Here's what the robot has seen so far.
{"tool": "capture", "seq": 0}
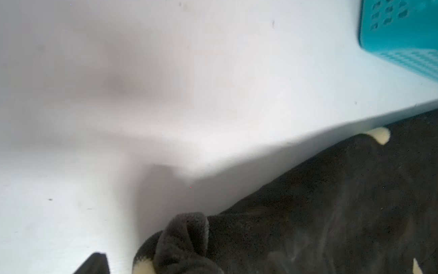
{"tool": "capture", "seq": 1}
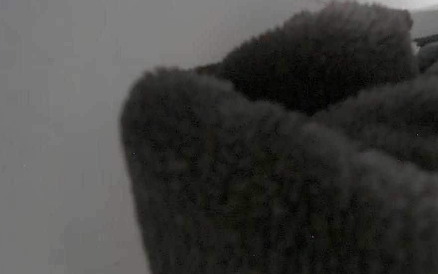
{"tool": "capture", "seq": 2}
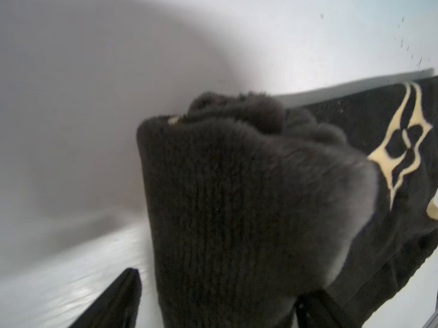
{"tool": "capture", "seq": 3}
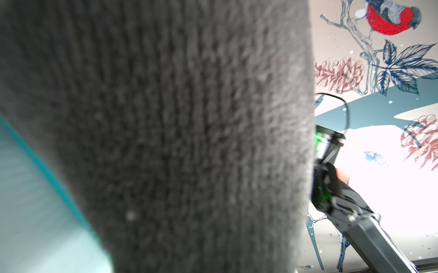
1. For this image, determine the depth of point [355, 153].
approximately 56.6 centimeters
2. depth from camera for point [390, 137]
approximately 54.7 centimeters
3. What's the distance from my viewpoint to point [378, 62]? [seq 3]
approximately 52.7 centimeters
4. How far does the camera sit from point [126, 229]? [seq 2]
approximately 11.8 centimeters
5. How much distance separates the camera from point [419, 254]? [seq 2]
approximately 31.1 centimeters
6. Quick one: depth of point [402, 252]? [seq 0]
approximately 33.6 centimeters
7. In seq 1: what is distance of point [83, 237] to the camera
approximately 10.2 centimeters
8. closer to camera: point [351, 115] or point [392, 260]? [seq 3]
point [392, 260]
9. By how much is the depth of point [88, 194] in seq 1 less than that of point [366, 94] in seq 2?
9.7 centimeters
